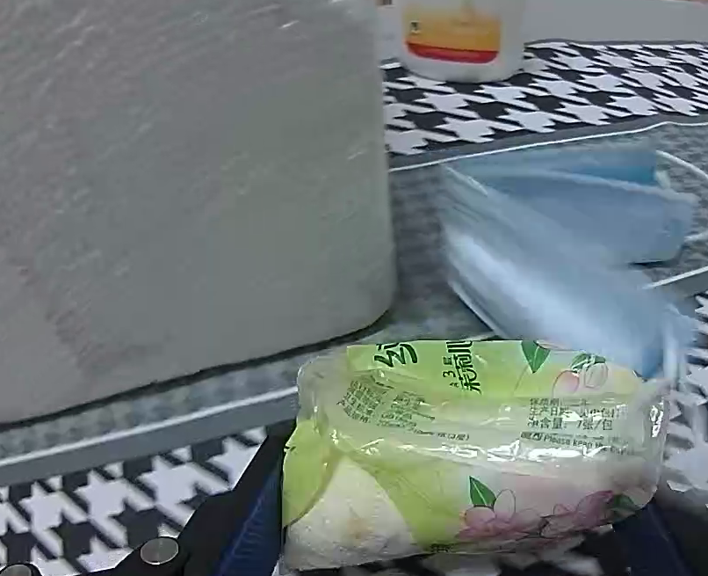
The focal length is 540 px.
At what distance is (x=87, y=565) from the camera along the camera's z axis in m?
0.13

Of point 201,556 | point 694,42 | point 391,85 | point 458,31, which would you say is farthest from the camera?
point 694,42

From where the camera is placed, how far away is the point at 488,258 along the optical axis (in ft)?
0.46

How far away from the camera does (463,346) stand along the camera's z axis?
0.342 ft

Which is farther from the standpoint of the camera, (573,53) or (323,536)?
(573,53)

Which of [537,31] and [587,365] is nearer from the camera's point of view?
[587,365]

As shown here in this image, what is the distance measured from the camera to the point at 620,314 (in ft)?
0.40

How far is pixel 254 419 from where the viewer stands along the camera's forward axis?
16.0 centimetres

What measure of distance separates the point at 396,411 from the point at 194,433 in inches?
3.45

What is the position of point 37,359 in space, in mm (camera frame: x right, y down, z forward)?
(-100, 21, 148)

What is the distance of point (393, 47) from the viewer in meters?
0.35

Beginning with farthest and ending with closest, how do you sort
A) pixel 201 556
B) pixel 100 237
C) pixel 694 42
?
pixel 694 42 → pixel 100 237 → pixel 201 556

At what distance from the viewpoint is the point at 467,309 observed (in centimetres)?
17.9

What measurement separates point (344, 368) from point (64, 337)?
0.09m

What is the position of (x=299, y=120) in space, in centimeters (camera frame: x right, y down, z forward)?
(-1.3, -3.8, 12.0)

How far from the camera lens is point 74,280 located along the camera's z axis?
0.435 ft

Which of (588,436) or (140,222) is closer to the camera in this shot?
(588,436)

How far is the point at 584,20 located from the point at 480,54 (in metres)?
0.18

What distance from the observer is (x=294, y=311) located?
0.16 m

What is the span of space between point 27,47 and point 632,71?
0.35 m

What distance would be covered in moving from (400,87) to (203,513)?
0.898 feet

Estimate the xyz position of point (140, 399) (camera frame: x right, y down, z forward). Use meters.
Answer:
(-0.073, 0.036, 0.170)

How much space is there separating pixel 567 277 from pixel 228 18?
9.9 cm
